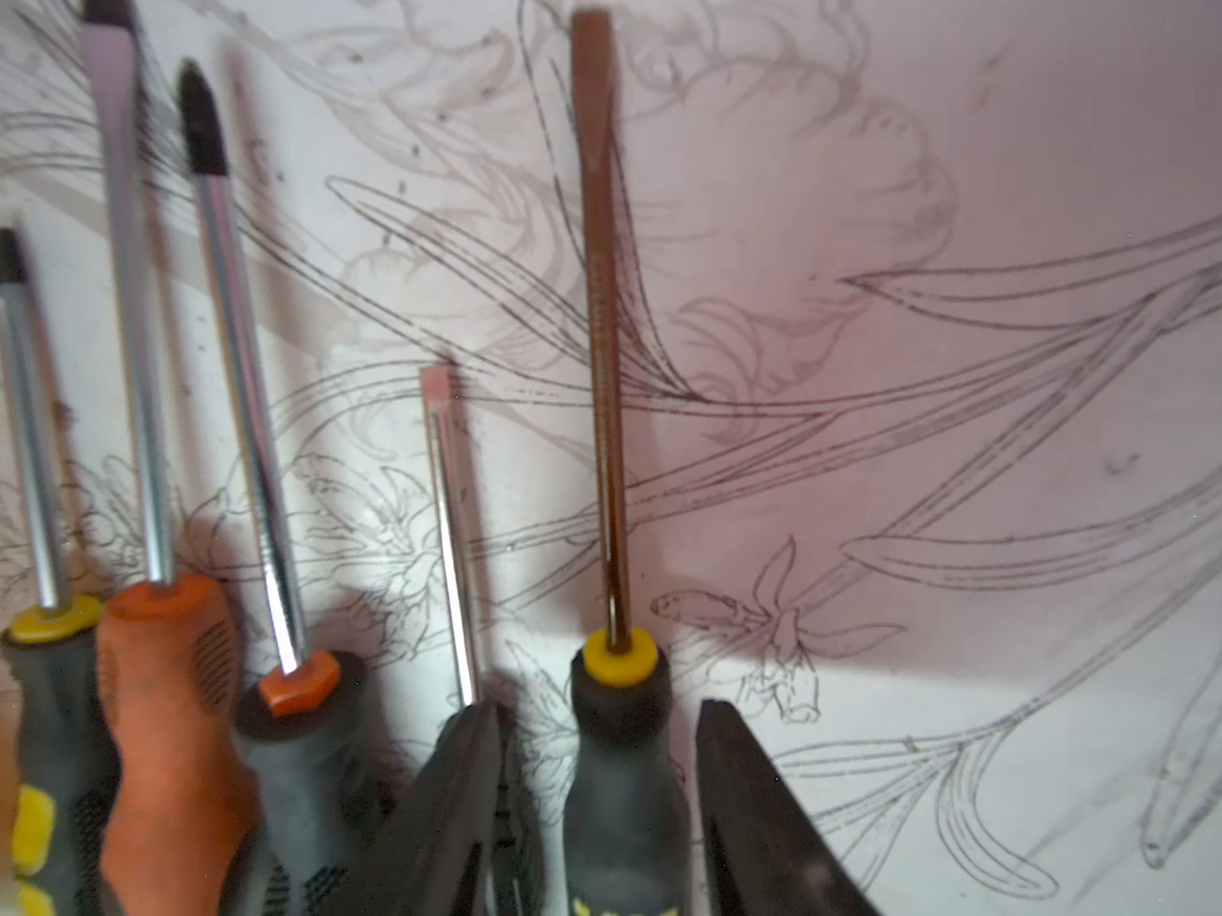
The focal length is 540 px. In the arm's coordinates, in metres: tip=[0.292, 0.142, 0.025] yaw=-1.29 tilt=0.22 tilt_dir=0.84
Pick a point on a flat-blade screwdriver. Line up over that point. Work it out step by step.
Flat-blade screwdriver: pixel (186, 806)
Spot straight below the gripper: (599, 736)
Offset right in the picture ≈ -0.085 m
Offset up in the picture ≈ -0.025 m
Picture right, in the arm's axes = (cos(yaw), sin(yaw)) = (cos(-1.29), sin(-1.29)) = (0.277, -0.961)
Picture up, in the arm's axes = (-sin(yaw), cos(yaw)) = (0.961, 0.277)
Move = offset right · picture right + offset up · picture up = -0.085 · (0.277, -0.961) + (-0.025) · (0.961, 0.277) = (-0.048, 0.075) m
Goal = tip + move = (0.292, 0.142) + (-0.048, 0.075) = (0.244, 0.217) m
Length of the move = √((-0.048)² + 0.075²) = 0.089 m
Lined up already (within 0.02 m)? 0.089 ≥ 0.02, so no
